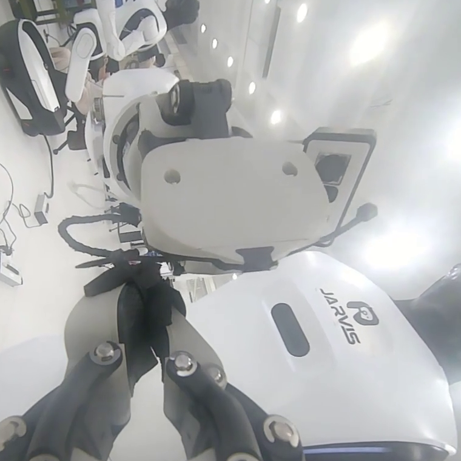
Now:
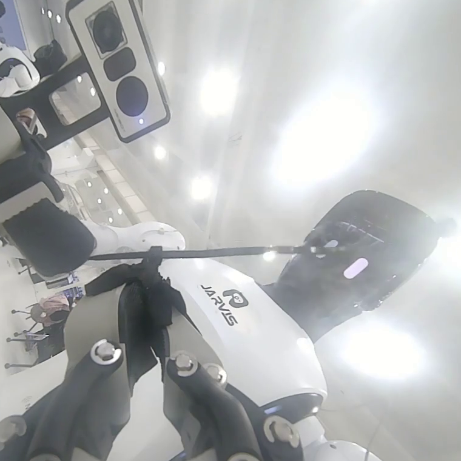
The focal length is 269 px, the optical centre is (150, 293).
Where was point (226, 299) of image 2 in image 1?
[350, 311]
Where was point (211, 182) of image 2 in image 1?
hidden
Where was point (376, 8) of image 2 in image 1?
out of view
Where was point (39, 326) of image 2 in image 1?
hidden
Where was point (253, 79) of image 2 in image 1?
[434, 21]
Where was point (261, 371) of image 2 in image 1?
[377, 404]
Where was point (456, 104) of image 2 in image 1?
out of view
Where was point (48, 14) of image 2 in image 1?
out of view
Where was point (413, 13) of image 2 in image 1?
out of view
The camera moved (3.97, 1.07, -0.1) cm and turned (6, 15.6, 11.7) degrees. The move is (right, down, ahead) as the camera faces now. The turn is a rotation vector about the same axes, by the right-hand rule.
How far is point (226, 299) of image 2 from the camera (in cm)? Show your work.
Same point in image 1: (350, 311)
Lens distortion: small
Without the rotation = (350, 311) rotated by (-6, -15.6, -11.7) degrees = (257, 306)
Shift in x = 257 - 226 = 31 px
Pixels from centre = 257 - 150 = 107 px
Depth = (focal length * move right - pixels from centre * move ahead) / shift = (269 * 3.97 - 107 * (-0.1)) / 31 = (1067.93 - (-10.7)) / 31 = 1078.63 / 31 = 34.8 cm
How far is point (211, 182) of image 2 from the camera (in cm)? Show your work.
Same point in image 1: hidden, so can't triangulate
Depth by eye ~ 493.9 cm
